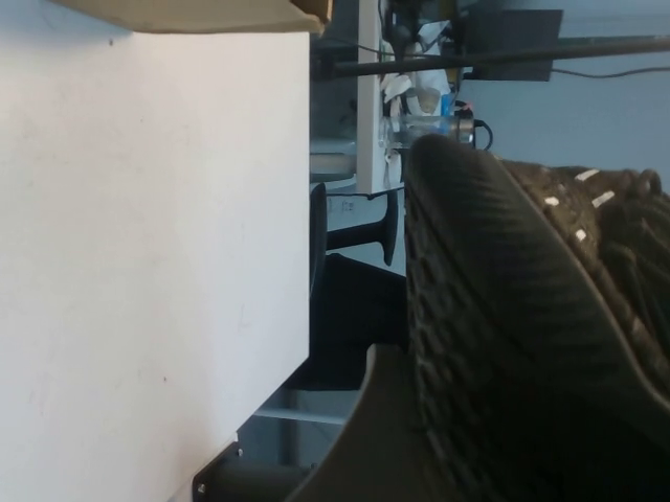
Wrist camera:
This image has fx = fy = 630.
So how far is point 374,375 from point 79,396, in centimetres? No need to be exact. 31 cm
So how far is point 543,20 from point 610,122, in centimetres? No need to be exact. 64 cm
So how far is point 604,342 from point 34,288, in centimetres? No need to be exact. 31 cm
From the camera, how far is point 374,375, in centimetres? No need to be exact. Roughly 10 cm from the viewpoint.
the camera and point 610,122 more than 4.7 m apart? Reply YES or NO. NO
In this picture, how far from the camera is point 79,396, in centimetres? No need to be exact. It's roughly 37 cm from the lens.
